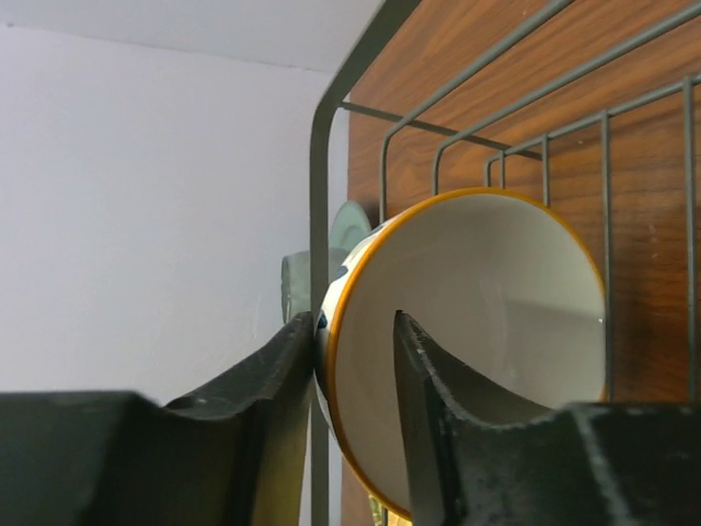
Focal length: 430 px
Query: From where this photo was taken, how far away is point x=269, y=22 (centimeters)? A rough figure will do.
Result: Approximately 46 centimeters.
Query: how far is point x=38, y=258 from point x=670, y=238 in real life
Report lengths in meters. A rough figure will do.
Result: Around 0.61 meters, point to point.
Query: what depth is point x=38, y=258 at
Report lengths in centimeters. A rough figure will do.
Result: Close to 51 centimeters.
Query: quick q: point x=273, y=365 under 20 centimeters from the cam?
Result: yes
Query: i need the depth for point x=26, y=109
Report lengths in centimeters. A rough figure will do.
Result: The camera is 49 centimeters from point x=26, y=109.
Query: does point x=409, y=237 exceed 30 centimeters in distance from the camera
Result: no
